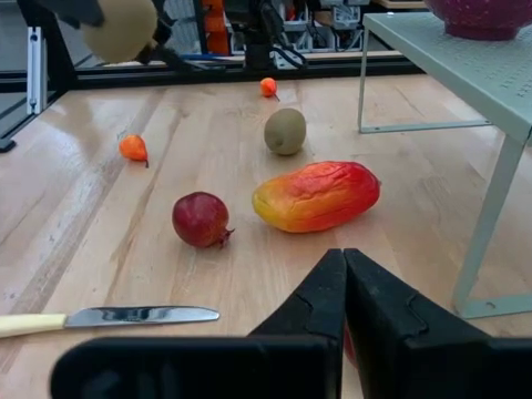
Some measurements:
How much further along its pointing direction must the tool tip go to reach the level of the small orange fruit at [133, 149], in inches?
Around 13.4 in to go.
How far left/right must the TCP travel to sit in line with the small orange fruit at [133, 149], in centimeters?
22.8 cm left.
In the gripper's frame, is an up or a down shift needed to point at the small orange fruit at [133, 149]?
It's down.
